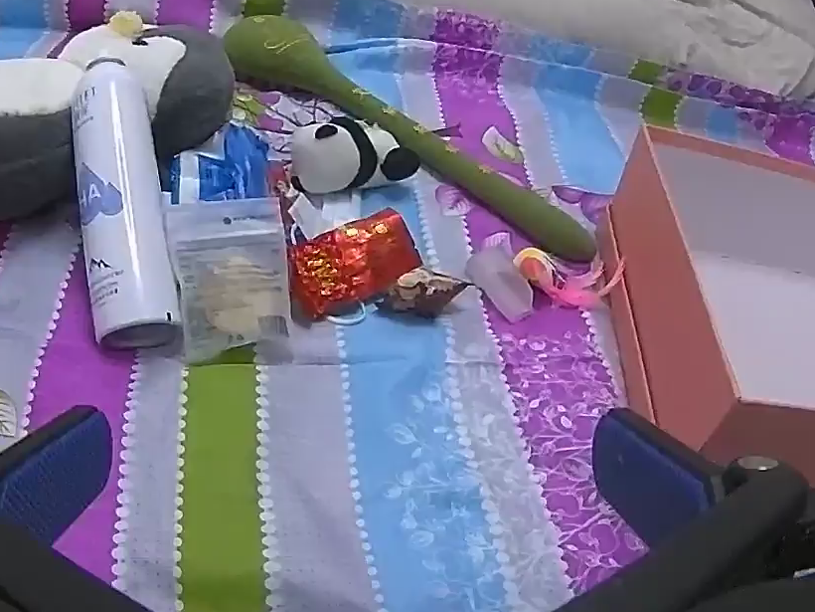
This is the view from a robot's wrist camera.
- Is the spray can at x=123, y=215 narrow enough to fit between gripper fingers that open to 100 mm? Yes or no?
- Yes
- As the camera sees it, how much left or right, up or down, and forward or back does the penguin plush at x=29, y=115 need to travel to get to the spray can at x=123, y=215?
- 84 mm to the right / 74 mm down / 24 mm back
